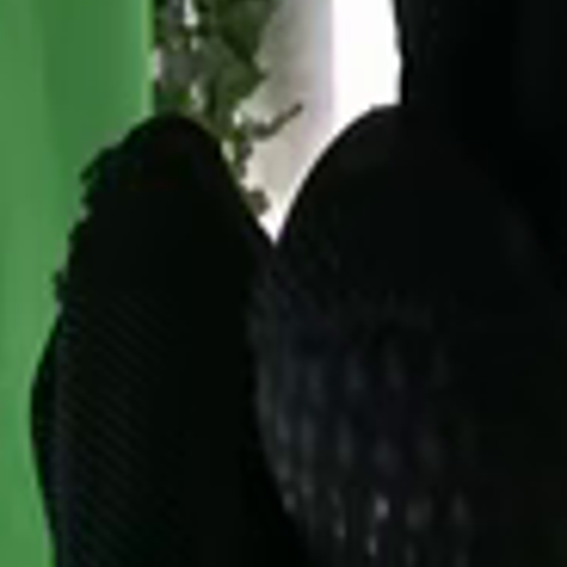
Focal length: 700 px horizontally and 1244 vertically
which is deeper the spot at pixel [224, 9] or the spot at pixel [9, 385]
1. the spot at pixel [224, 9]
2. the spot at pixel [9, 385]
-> 1
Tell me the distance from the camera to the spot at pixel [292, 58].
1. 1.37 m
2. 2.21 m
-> 2
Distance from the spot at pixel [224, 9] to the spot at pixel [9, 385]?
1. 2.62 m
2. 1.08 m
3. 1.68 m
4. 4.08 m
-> 2
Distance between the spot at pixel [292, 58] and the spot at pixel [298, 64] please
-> 0.02 m
